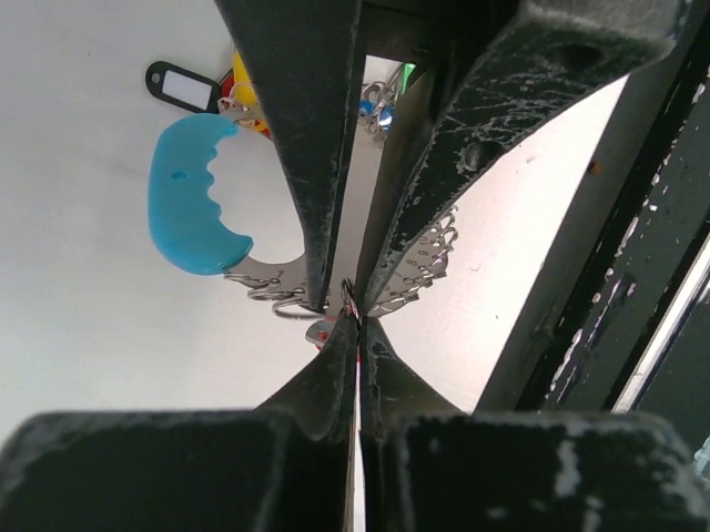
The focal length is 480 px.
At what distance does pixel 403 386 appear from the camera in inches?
3.49

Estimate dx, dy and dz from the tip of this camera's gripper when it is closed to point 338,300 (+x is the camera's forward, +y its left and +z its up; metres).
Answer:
(0.011, 0.007, 0.007)

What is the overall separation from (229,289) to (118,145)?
0.369 ft

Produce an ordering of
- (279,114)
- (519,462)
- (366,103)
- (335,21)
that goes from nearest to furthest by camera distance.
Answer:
1. (519,462)
2. (335,21)
3. (279,114)
4. (366,103)

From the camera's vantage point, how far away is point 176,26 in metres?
0.280

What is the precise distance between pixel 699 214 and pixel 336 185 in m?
0.283

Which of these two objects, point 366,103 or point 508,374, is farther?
point 508,374

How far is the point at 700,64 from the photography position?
269mm

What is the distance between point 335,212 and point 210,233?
7.8 centimetres

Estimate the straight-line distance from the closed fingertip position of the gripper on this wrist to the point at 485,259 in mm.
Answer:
177

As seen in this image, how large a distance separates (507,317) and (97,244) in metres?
0.274

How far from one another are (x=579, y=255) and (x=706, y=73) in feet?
0.405

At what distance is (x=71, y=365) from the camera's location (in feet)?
1.117

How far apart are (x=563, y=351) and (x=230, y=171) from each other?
0.812 feet

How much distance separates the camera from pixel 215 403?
1.122 feet

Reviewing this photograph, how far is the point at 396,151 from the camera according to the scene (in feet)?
0.397

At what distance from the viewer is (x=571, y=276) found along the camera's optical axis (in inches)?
12.26

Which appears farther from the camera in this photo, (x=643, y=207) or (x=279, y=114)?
(x=643, y=207)

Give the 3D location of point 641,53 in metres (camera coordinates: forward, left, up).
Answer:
(0.058, -0.036, 0.026)

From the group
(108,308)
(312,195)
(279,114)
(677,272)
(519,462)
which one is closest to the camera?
(519,462)

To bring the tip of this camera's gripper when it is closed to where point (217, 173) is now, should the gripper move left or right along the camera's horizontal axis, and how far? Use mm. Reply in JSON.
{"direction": "left", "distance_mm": 87}

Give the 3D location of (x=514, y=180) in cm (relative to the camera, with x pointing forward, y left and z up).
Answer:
(29.1, -9.8, 5.3)

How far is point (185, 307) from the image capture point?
32.5cm

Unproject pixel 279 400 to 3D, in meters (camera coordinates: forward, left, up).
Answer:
(0.085, 0.013, -0.024)

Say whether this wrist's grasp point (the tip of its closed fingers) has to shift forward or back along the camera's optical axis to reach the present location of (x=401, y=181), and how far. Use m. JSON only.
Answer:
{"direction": "back", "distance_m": 0.040}

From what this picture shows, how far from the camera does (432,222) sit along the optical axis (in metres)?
0.114

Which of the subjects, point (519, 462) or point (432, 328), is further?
point (432, 328)
